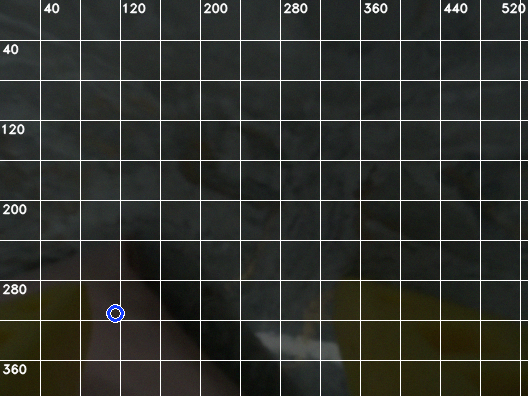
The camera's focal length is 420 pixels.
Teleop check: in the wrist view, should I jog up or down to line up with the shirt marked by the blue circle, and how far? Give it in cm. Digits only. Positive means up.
-1.2

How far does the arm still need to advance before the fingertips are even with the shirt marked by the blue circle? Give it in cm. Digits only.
0.8

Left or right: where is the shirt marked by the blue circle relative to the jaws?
left

